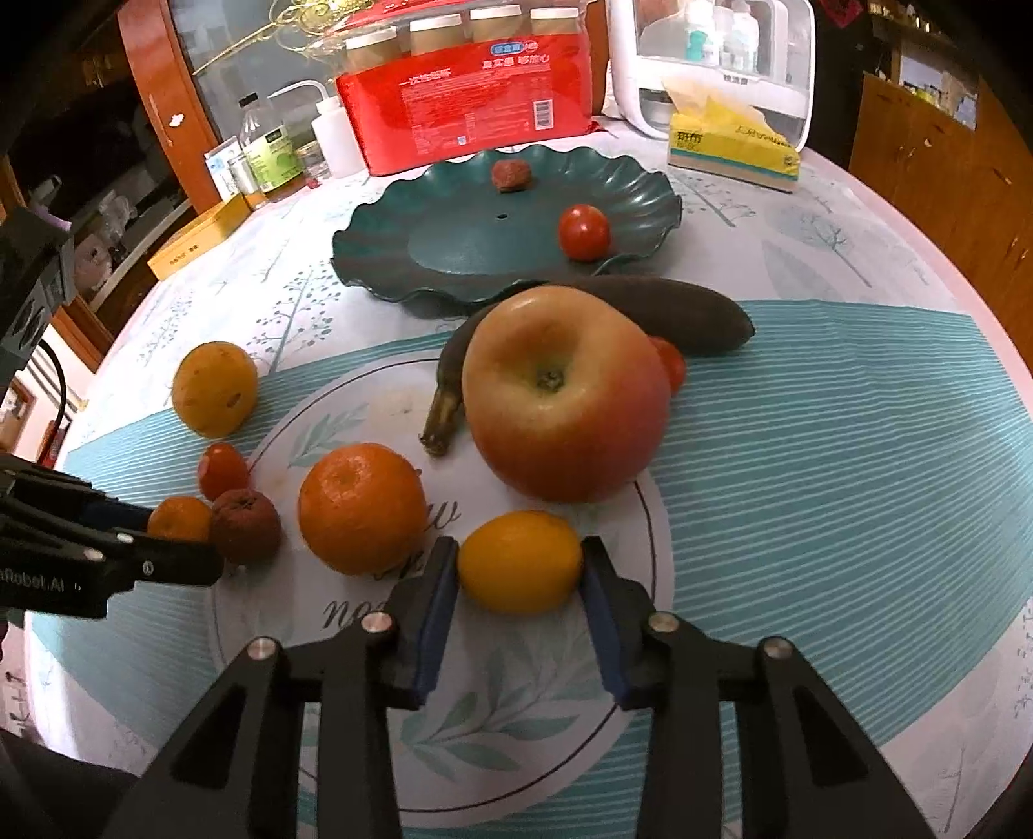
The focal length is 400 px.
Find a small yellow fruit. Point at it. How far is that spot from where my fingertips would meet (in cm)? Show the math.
Where the fingertips would meet: pixel (521, 552), depth: about 12.9 cm
Small yellow fruit: pixel (518, 563), depth: about 10.1 cm
Ahead = object depth - fingertip depth = 10.1 - 12.9 = -2.8 cm
Right of the fingertips: about -0.1 cm
Down from the fingertips: about -0.5 cm
Straight-line distance = sqrt(ahead^2 + right^2 + down^2) = sqrt((-2.8)^2 + (-0.1)^2 + (-0.5)^2) = 2.8 cm
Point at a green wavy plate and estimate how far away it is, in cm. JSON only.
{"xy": [388, 238], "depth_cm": 25.3}
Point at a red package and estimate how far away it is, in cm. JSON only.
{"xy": [463, 110], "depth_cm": 31.6}
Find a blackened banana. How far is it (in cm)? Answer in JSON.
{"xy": [684, 313], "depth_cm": 15.0}
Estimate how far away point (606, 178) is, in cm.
25.6
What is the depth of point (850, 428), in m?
0.135
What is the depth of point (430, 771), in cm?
9.4
